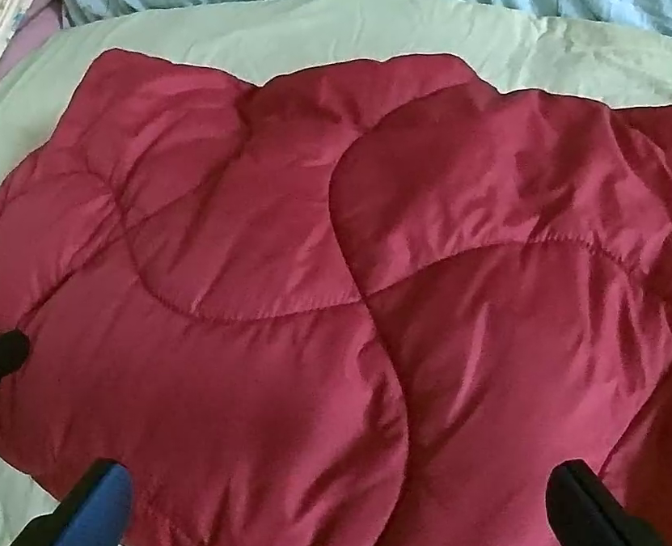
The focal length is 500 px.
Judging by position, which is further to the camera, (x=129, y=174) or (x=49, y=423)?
(x=129, y=174)

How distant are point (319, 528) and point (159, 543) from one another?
0.07 metres

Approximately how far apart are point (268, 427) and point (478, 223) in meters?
0.12

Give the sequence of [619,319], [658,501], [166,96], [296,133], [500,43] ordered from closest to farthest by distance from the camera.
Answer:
[658,501], [619,319], [296,133], [166,96], [500,43]

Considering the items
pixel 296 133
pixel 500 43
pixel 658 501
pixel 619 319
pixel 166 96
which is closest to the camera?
pixel 658 501

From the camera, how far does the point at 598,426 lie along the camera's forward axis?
15.3 cm

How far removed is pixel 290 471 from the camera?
157mm

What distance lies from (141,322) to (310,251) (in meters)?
0.08

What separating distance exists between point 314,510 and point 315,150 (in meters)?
0.17

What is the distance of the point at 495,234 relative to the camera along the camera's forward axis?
0.648ft

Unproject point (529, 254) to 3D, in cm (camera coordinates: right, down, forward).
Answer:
(7.8, -0.8, 19.1)

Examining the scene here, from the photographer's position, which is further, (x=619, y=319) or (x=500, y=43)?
(x=500, y=43)

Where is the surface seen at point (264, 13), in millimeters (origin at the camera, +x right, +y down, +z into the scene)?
(-93, -344, 590)

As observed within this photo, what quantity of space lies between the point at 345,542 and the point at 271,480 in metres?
0.03

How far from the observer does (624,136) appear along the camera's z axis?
0.23 meters

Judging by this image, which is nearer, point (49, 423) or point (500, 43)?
point (49, 423)

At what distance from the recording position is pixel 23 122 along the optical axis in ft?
1.88

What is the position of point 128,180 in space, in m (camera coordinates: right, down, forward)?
(-0.121, -0.056, 0.270)

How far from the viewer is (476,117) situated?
236 mm

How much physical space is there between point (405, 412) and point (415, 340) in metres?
0.03

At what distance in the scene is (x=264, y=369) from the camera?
7.02 inches

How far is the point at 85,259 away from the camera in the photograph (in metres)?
0.24

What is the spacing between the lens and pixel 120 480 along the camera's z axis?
95 millimetres
